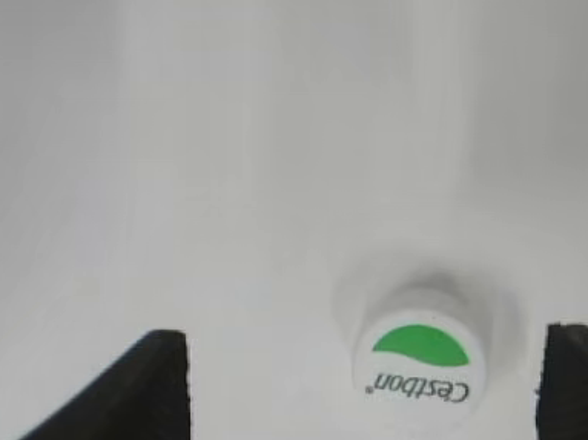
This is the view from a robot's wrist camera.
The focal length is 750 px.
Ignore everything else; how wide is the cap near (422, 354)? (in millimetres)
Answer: 29 millimetres
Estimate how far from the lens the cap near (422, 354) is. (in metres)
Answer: 0.16 metres
